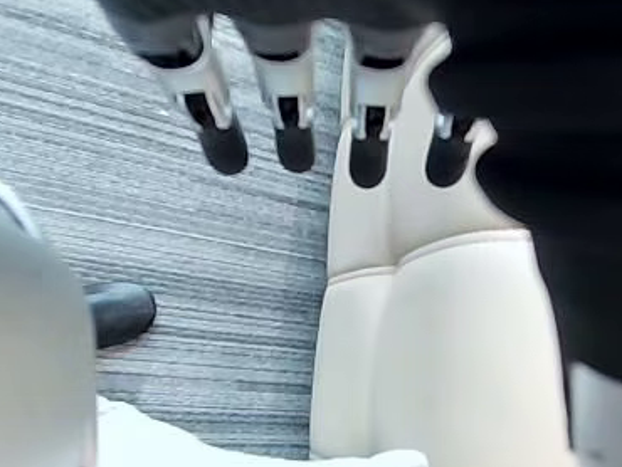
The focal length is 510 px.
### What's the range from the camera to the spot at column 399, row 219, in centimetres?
The depth is 43.2 centimetres.

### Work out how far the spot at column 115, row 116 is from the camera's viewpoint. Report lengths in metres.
Estimated at 0.597 metres.

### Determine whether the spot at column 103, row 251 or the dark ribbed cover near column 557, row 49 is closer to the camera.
The dark ribbed cover near column 557, row 49 is closer to the camera.

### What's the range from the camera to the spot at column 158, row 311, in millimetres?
About 578 millimetres.

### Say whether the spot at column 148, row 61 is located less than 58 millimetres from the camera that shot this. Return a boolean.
False

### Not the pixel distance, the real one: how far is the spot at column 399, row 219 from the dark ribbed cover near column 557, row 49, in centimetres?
~38.7 centimetres

